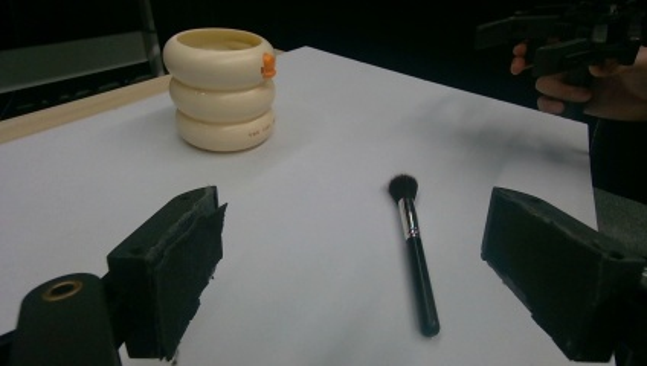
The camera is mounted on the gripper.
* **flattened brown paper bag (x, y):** Not visible
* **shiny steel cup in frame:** No
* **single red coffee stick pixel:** Not visible
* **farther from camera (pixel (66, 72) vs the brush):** pixel (66, 72)
